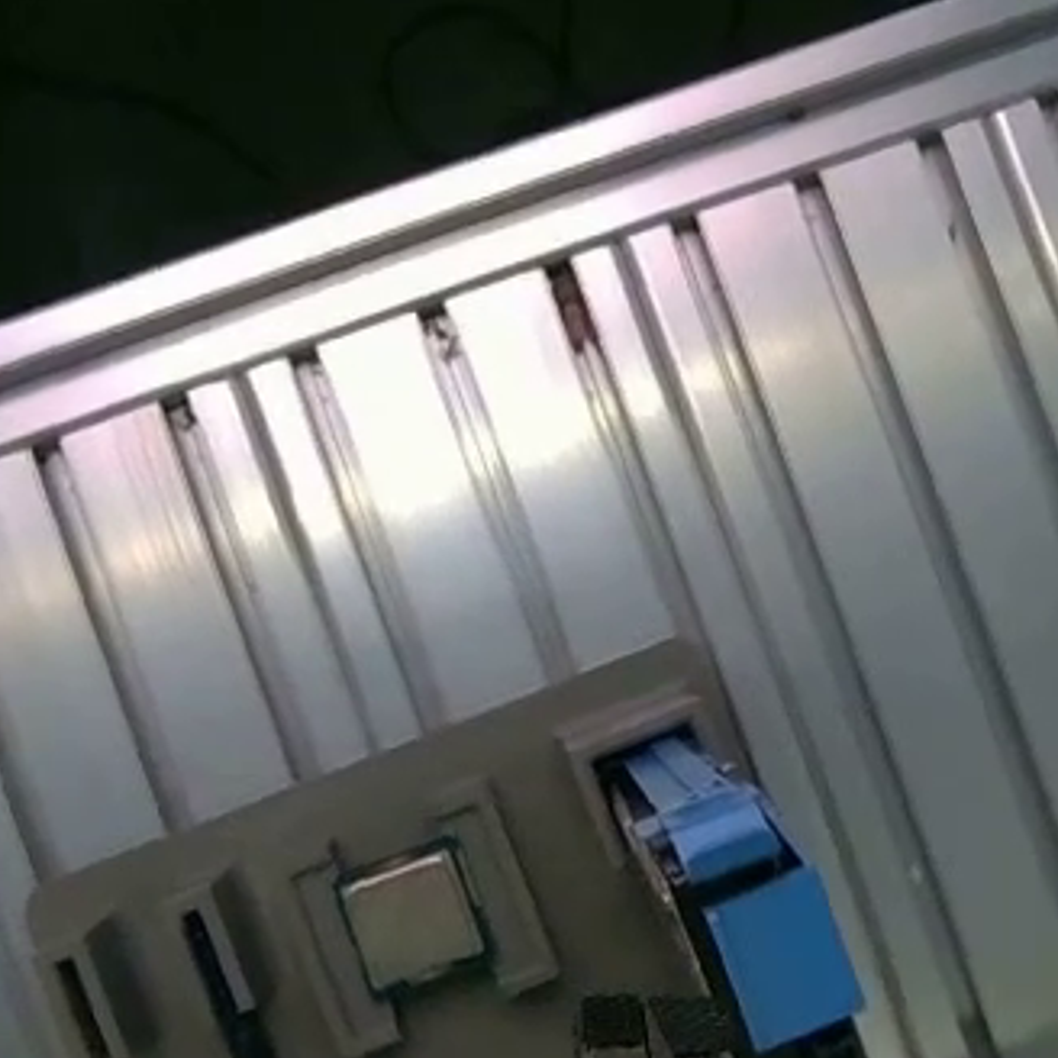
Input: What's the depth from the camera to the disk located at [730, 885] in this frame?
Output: 0.222 metres
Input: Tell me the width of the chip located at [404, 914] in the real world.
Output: 0.034 metres
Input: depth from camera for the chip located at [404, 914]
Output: 0.353 metres
